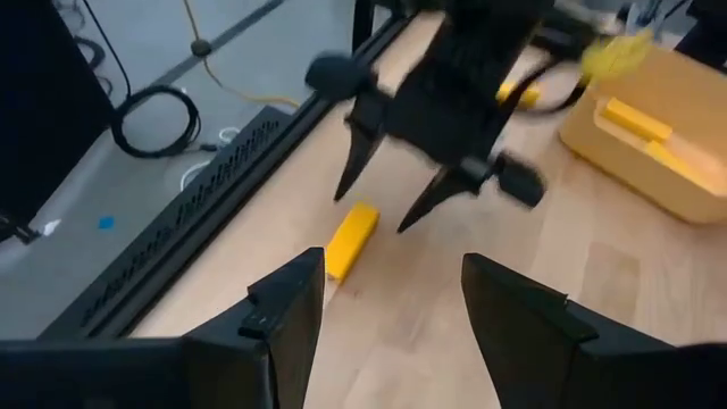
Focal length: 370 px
Which object, the point at (269, 85) or the point at (409, 277), has more distance to the camera?
[1] the point at (269, 85) [2] the point at (409, 277)
1

Which object, the point at (461, 240) or the point at (70, 63), has more distance to the camera?
[1] the point at (70, 63) [2] the point at (461, 240)
1

Which object, the point at (99, 46) or the point at (191, 128), has more distance to the camera?
[1] the point at (191, 128) [2] the point at (99, 46)
2

Give the depth of the point at (222, 72) relative to the camera.
[1] 1.66 m [2] 0.19 m [3] 0.80 m [4] 0.39 m
1

What's the spatial distance between the point at (222, 72) and the point at (99, 46)?
[1] 0.61 m [2] 0.34 m
1

The point at (269, 85) from the point at (461, 240), distance?
[1] 0.76 m [2] 1.51 m
2

